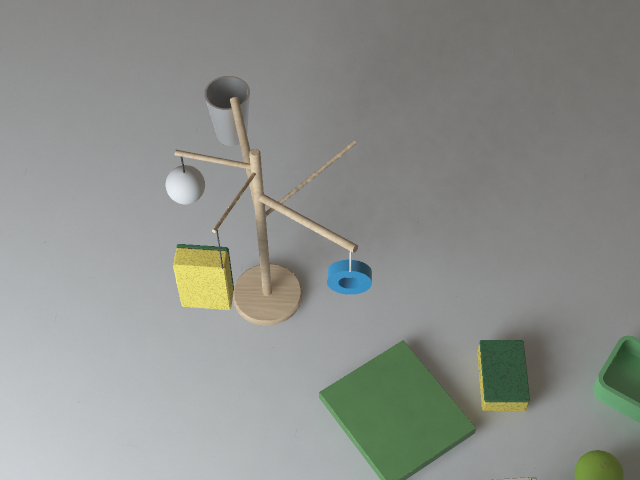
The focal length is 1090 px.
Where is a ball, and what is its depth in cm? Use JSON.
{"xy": [185, 184], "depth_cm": 155.3}
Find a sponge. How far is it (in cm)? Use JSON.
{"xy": [203, 276], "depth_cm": 155.3}
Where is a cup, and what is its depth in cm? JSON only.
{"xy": [221, 101], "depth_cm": 173.1}
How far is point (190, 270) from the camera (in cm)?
154.2
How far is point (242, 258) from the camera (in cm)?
186.9
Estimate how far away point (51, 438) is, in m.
1.685
